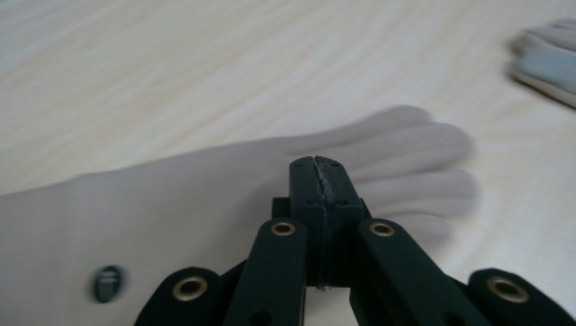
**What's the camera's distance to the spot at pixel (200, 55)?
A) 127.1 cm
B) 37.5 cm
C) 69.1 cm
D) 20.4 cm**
D) 20.4 cm

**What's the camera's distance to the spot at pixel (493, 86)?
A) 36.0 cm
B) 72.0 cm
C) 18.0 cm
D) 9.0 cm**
C) 18.0 cm

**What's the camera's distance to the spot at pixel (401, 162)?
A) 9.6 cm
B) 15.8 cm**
B) 15.8 cm

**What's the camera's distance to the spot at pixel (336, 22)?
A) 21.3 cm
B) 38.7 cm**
A) 21.3 cm

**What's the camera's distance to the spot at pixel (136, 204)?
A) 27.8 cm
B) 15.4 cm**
B) 15.4 cm

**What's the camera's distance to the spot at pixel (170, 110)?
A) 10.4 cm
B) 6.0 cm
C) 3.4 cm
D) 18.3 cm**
D) 18.3 cm

